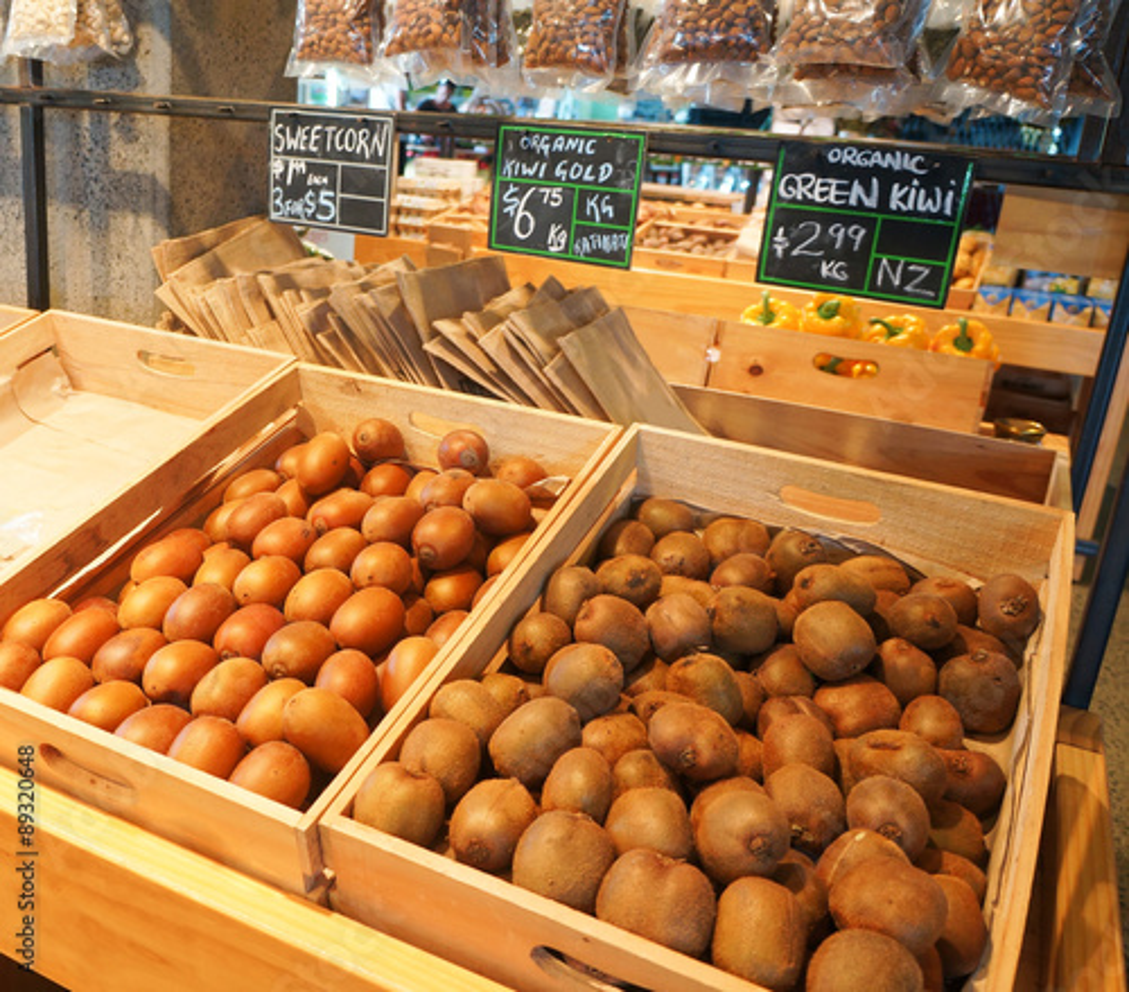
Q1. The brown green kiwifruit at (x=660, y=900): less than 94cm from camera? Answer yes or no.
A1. Yes

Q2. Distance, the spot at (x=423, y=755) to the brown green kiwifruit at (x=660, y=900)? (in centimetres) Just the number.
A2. 16.9

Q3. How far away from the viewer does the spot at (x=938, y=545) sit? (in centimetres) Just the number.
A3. 99.3

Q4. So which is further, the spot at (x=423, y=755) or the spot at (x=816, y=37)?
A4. spot at (x=816, y=37)

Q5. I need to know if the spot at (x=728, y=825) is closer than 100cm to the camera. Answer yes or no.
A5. Yes

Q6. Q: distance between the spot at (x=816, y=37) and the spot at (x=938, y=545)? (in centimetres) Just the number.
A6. 39.2

